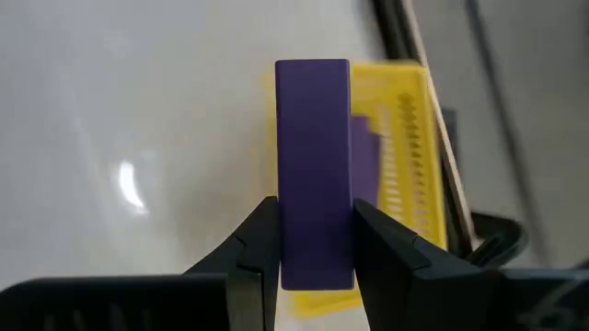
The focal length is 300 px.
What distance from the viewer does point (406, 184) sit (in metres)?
0.238

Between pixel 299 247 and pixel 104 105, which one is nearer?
pixel 299 247

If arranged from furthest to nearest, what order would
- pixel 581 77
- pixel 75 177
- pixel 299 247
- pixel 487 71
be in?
pixel 581 77 → pixel 487 71 → pixel 75 177 → pixel 299 247

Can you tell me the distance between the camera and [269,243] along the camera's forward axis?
0.074 m

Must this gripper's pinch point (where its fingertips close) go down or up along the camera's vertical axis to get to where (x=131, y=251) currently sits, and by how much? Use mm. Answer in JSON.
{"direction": "down", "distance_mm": 44}

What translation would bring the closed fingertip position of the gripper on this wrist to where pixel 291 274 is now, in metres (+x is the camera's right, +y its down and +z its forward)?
(-0.011, 0.018, -0.013)

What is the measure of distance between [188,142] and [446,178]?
233 mm

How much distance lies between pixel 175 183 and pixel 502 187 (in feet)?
5.059

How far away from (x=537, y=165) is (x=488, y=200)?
37.0cm

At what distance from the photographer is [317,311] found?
0.181 metres

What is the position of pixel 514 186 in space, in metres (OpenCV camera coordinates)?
(1.032, 0.113, 1.372)

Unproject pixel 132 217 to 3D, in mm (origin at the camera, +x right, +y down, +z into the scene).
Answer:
(-112, 39, 207)

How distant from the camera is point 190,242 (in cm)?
21.7

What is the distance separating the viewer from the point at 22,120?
191 millimetres

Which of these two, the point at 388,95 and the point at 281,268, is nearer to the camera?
the point at 281,268

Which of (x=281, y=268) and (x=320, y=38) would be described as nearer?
(x=281, y=268)

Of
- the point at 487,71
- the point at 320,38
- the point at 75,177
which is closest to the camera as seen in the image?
the point at 75,177

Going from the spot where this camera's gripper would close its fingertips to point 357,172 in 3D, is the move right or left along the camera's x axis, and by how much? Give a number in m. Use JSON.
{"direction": "right", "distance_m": 0.038}

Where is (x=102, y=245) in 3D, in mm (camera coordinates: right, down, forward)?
(-129, 56, 201)

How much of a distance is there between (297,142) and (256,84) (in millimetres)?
153

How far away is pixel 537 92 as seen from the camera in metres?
1.436

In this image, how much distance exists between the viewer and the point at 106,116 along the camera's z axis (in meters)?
0.205

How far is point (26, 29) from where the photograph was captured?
0.194m

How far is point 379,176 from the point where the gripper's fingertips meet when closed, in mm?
141

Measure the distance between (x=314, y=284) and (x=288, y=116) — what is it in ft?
0.182

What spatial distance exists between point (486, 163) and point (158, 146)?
145.2cm

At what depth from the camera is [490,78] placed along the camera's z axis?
1350 mm
